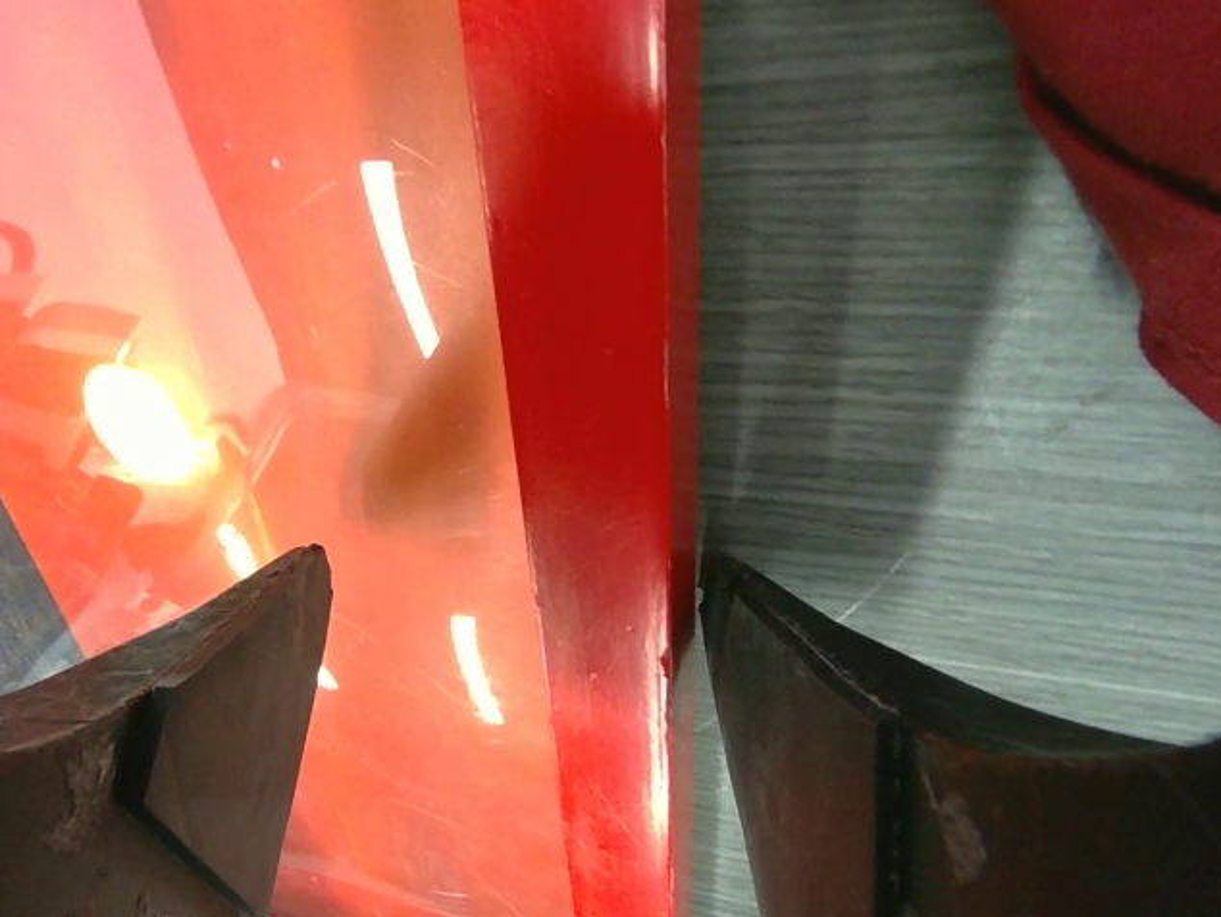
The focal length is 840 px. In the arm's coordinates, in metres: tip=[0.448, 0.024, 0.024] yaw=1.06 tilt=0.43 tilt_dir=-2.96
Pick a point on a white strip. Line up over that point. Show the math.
White strip: at (378, 172)
Spot straight below the gripper: (526, 544)
Error right in the picture ≈ -0.022 m
Error up in the picture ≈ 0.067 m
Picture right, in the arm's axes = (cos(yaw), sin(yaw)) = (cos(1.06), sin(1.06)) = (0.489, 0.872)
Picture up, in the arm's axes = (-sin(yaw), cos(yaw)) = (-0.872, 0.489)
Move = error right × picture right + error up × picture up = -0.022 × (0.489, 0.872) + 0.067 × (-0.872, 0.489) = (-0.069, 0.014) m
Goal = tip + move = (0.448, 0.024) + (-0.069, 0.014) = (0.379, 0.038) m
Length of the move = √((-0.069)² + 0.014²) = 0.070 m
Lined up before the move (within 0.02 m)? 0.070 ≥ 0.02, so no
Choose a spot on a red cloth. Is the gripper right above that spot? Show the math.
Red cloth: at (1189, 95)
Spot straight below the gripper: (526, 544)
Error right in the picture ≈ 0.071 m
Error up in the picture ≈ 0.084 m
Picture right, in the arm's axes = (cos(yaw), sin(yaw)) = (cos(1.06), sin(1.06)) = (0.489, 0.872)
Picture up, in the arm's axes = (-sin(yaw), cos(yaw)) = (-0.872, 0.489)
Move = error right × picture right + error up × picture up = 0.071 × (0.489, 0.872) + 0.084 × (-0.872, 0.489) = (-0.039, 0.103) m
Goal = tip + move = (0.448, 0.024) + (-0.039, 0.103) = (0.409, 0.127) m
Length of the move = √((-0.039)² + 0.103²) = 0.110 m
Lined up (within 0.02 m)? 0.110 ≥ 0.02, so no
